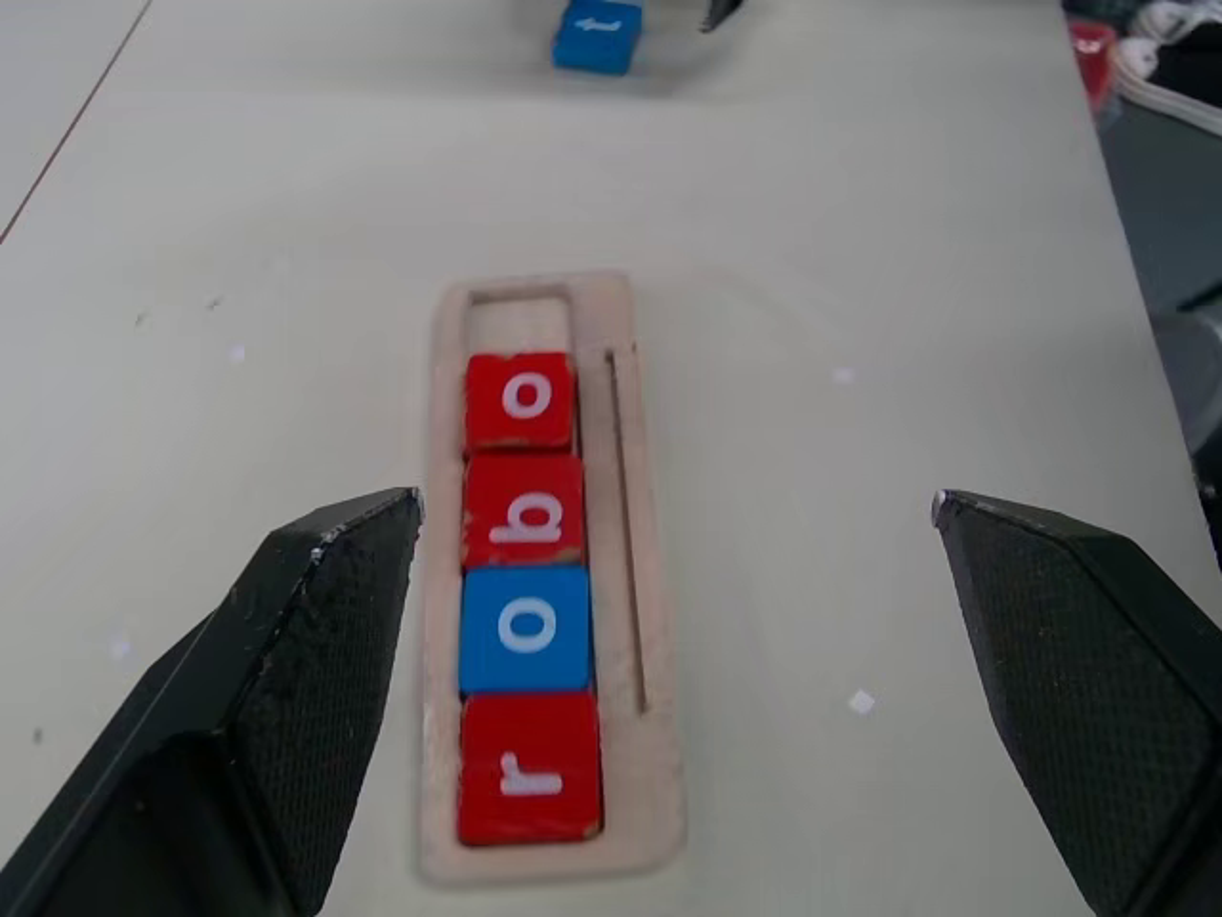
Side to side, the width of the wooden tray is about 6 cm.
